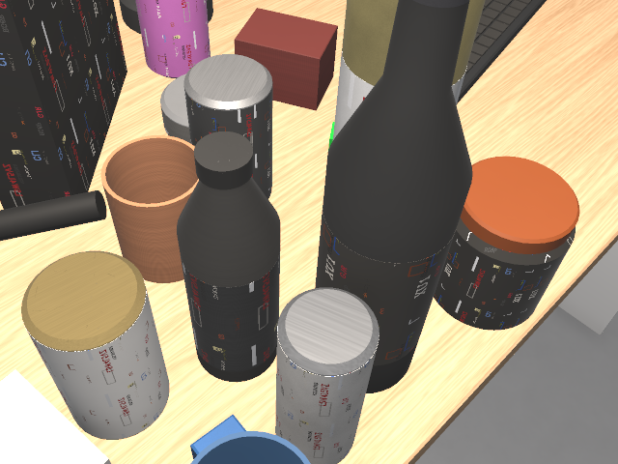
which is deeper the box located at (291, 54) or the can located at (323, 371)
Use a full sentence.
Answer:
Of the pair the box located at (291, 54) and the can located at (323, 371), the one farther out is the box.
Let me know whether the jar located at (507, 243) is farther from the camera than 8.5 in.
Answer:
yep
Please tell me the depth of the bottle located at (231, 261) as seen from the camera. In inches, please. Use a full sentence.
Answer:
The camera is separated from the bottle located at (231, 261) by 14.0 in.
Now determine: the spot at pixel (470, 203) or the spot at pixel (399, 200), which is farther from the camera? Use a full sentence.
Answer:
Between the spot at pixel (470, 203) and the spot at pixel (399, 200), the one lying at greater depth is the spot at pixel (470, 203).
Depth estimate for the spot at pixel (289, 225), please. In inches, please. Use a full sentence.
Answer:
The estimated depth of the spot at pixel (289, 225) from the camera is 21.8 in.
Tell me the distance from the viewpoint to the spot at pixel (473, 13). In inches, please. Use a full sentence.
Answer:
The camera depth at the spot at pixel (473, 13) is 15.6 in.
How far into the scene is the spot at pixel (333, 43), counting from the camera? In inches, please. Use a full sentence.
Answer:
From the lens, the spot at pixel (333, 43) is about 25.4 in away.
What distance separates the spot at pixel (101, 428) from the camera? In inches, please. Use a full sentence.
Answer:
From where the picture was taken, the spot at pixel (101, 428) is about 16.1 in away.
